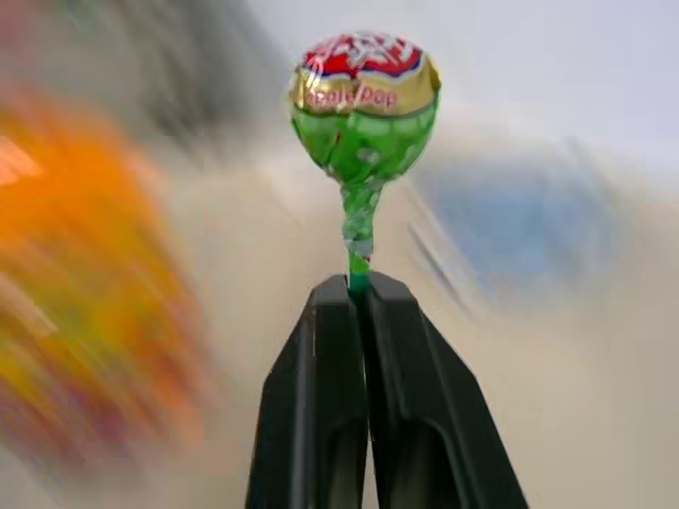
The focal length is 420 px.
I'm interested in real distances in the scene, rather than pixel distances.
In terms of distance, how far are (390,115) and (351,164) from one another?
0.012 meters

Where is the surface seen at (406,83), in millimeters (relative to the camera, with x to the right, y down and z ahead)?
(14, -33, 81)

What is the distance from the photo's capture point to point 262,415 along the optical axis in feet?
0.198

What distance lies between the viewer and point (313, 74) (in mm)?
83

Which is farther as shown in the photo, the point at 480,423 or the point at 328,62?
the point at 328,62

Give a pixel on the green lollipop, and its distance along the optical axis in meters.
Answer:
(364, 105), 0.080 meters

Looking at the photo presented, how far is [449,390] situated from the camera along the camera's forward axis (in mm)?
61

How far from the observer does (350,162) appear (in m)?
0.083

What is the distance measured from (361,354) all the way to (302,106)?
50 mm

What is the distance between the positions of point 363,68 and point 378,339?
51mm

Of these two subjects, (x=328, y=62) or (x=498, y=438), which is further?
(x=328, y=62)

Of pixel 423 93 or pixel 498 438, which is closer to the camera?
pixel 498 438

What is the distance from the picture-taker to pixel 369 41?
0.273 ft

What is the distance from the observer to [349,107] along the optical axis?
8.0 cm

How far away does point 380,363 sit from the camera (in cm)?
6.5

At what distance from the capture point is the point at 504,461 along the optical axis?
5.5cm

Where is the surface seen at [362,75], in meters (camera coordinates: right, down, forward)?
(0.005, -0.034, 0.080)

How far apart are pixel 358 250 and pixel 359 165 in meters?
0.018
